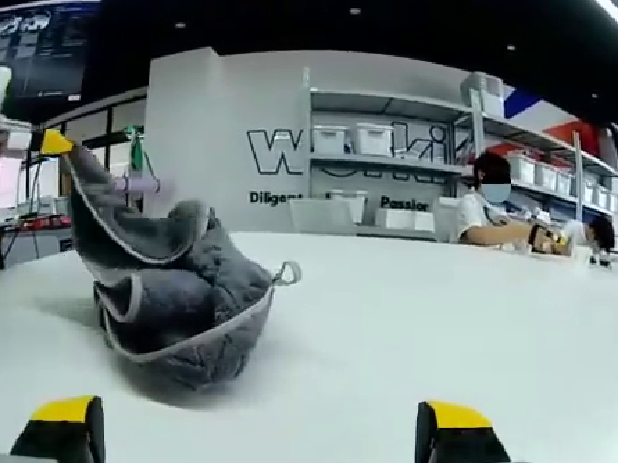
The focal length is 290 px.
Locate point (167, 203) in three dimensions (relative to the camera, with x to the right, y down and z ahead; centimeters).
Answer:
(-143.4, -31.9, 274.0)

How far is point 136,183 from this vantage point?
217.0 centimetres

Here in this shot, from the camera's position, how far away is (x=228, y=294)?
8.79 inches

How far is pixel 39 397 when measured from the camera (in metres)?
0.121

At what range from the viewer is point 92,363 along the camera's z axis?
18.7 cm

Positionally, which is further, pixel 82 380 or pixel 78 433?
pixel 82 380

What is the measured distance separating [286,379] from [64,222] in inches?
101.04

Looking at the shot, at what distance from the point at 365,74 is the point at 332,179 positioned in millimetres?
1228

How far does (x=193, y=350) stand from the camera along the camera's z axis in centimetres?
16.7

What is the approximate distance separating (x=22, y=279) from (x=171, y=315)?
0.529 m

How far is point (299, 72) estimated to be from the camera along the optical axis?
2724 millimetres

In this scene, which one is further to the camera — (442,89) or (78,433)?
(442,89)

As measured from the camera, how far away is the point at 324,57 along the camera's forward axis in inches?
106.77

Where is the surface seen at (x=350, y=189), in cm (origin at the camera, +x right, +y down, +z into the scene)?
(41.1, -41.4, 282.6)

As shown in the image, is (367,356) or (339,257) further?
(339,257)

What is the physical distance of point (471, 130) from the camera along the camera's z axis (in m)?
2.658

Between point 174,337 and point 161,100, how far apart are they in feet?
10.386

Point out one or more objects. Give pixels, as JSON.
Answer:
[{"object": "towel", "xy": [184, 302]}]
